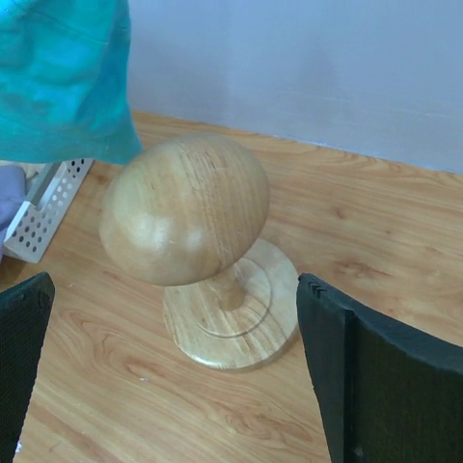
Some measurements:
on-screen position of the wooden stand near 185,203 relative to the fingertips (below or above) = above
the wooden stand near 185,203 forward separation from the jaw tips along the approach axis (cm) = 10
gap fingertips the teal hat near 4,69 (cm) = 17
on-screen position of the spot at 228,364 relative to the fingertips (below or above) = below
